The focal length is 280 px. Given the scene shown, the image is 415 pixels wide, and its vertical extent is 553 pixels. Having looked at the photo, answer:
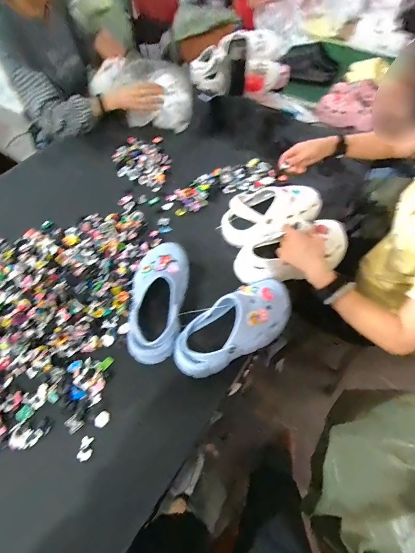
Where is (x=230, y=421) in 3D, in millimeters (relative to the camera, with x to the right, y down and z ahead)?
(114, 707, 1380)

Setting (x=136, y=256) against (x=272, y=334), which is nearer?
(x=272, y=334)

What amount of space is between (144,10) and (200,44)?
2.228ft

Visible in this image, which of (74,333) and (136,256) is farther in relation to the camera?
(136,256)

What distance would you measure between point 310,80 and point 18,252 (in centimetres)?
152.2

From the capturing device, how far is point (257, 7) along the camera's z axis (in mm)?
1515

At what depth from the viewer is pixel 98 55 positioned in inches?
42.16

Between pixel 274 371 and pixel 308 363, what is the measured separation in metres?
0.170

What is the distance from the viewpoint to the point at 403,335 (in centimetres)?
51.5

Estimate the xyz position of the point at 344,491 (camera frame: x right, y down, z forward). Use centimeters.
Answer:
(24.7, 38.9, 51.0)

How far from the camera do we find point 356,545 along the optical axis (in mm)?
569

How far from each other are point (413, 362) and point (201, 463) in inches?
43.60

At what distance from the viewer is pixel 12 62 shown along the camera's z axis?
2.337 ft

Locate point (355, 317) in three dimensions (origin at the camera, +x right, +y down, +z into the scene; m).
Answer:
(0.285, 0.078, 0.543)

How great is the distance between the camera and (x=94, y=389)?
562 millimetres

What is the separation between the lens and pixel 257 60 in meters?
1.189

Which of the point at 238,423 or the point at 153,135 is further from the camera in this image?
the point at 238,423

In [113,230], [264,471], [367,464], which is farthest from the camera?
[264,471]

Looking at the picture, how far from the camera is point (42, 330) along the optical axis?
0.619 m

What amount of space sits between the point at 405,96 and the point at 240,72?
1.844ft

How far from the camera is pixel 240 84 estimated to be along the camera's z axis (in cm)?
102.5

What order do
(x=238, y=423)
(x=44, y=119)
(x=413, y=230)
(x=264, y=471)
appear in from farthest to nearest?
1. (x=238, y=423)
2. (x=264, y=471)
3. (x=44, y=119)
4. (x=413, y=230)

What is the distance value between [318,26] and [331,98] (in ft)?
2.972
